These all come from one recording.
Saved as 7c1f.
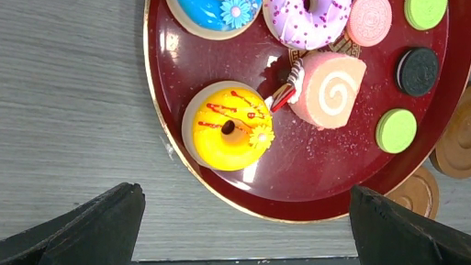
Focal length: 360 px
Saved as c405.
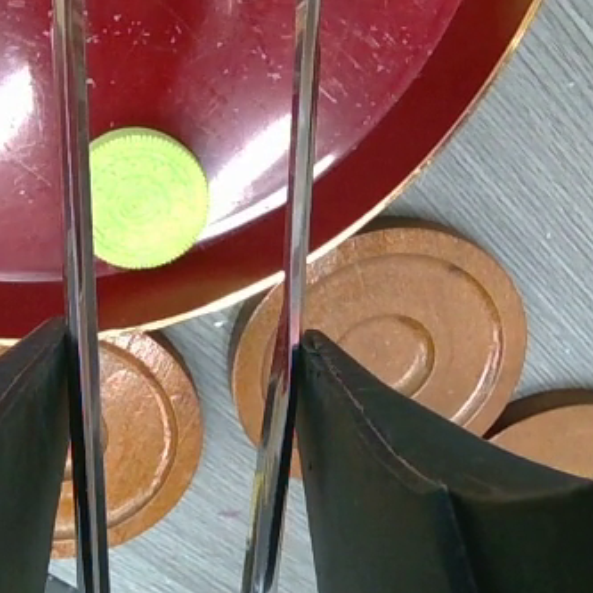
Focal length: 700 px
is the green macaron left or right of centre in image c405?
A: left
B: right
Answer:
A: left
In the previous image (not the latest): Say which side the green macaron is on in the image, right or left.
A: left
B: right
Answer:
B: right
